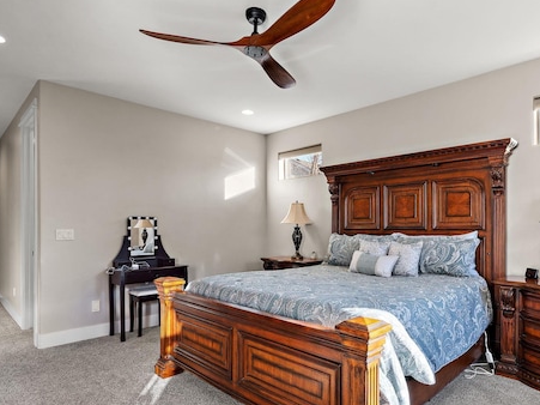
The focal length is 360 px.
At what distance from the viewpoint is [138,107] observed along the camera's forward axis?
189 inches

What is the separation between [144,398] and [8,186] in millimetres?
4726

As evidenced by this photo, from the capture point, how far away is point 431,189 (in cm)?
374

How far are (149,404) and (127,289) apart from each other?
7.39 ft

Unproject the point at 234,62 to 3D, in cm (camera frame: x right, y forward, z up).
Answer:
(-32, 352, 130)

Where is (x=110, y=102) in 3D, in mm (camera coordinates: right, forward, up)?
(-1851, 4574, 1167)

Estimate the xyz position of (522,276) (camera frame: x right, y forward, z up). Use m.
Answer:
(2.34, 3.08, -0.68)

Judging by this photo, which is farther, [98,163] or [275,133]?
[275,133]

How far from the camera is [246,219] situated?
5783 millimetres

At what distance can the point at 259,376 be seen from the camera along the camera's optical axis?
223cm

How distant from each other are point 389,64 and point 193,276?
3638mm

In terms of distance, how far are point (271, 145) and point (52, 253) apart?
338 cm

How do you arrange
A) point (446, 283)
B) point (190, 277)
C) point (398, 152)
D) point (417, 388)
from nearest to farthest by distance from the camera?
point (417, 388)
point (446, 283)
point (398, 152)
point (190, 277)

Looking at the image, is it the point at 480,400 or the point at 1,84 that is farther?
the point at 1,84

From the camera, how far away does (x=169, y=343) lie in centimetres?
310

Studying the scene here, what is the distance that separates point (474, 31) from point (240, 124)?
11.3ft

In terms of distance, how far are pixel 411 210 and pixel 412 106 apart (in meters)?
1.23

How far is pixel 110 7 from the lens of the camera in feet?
9.02

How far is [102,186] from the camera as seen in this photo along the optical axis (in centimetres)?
446

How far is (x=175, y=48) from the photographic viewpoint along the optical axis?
3295 mm

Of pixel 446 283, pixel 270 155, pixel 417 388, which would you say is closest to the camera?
pixel 417 388

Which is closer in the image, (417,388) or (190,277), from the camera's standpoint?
(417,388)

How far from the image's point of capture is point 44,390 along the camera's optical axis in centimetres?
295
